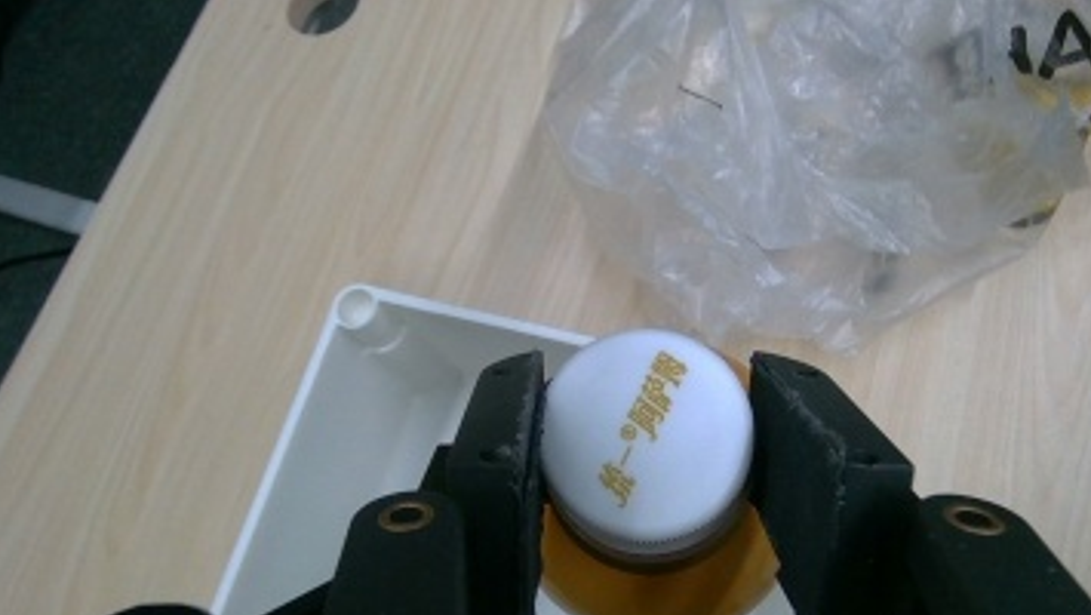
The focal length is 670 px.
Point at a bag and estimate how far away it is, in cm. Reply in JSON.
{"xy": [828, 142], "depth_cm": 28.4}
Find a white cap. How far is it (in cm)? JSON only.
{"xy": [649, 478], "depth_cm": 8.7}
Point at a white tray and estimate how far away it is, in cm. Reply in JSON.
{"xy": [407, 349], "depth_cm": 29.4}
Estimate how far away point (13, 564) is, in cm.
34.7
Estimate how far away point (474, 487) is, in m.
0.07
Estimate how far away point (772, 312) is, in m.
0.28
